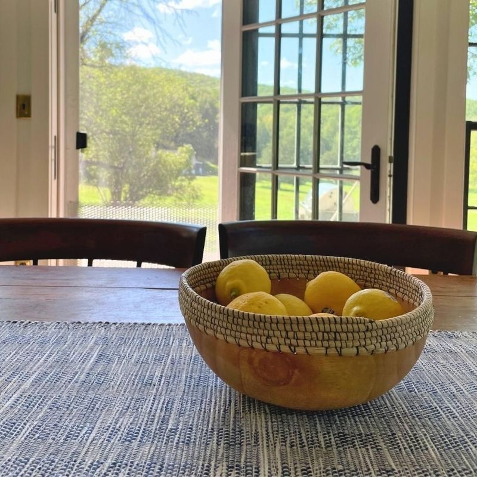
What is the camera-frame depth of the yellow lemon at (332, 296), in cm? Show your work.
Edge pixels: (305, 290), (361, 289)
True span parallel to the image plane ≈ 6.0 cm
Apparent span = √((361 − 305)² + (290 − 289)²) = 56 px
Focal length ≈ 580 px
Distance = focal length × true span ÷ apparent span = 580 × 6.0 ÷ 56 = 62.1 cm
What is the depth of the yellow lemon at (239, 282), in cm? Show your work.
Edge pixels: (215, 291), (269, 276)
True span parallel to the image plane ≈ 6.1 cm
Apparent span = √((269 − 215)² + (291 − 276)²) = 56 px
Distance = focal length × true span ÷ apparent span = 580 × 6.1 ÷ 56 = 63.2 cm
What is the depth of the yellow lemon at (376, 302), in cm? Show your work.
Edge pixels: (345, 303), (403, 311)
True span parallel to the image plane ≈ 5.7 cm
Apparent span = √((403 − 345)² + (311 − 303)²) = 59 px
Distance = focal length × true span ÷ apparent span = 580 × 5.7 ÷ 59 = 56.0 cm
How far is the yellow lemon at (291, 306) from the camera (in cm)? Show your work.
Edge pixels: (275, 295), (312, 313)
True span parallel to the image plane ≈ 4.2 cm
Apparent span = √((312 − 275)² + (313 − 295)²) = 41 px
Distance = focal length × true span ÷ apparent span = 580 × 4.2 ÷ 41 = 59.4 cm
